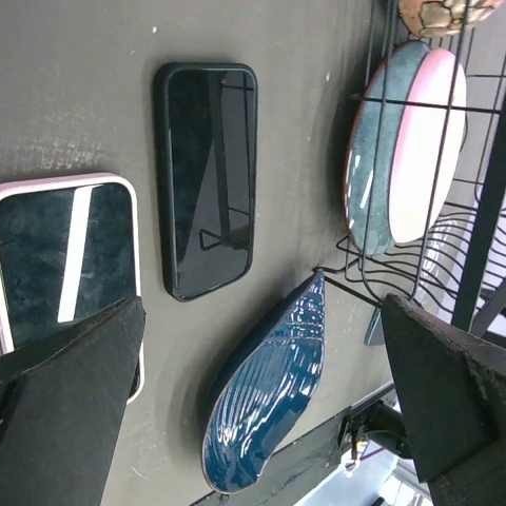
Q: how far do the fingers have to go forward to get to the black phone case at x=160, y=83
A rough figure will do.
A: 13 cm
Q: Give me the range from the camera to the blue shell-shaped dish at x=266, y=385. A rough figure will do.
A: 38 cm
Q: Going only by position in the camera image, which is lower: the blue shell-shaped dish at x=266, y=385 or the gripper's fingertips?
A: the blue shell-shaped dish at x=266, y=385
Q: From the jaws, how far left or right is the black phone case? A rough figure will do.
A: 5 cm left
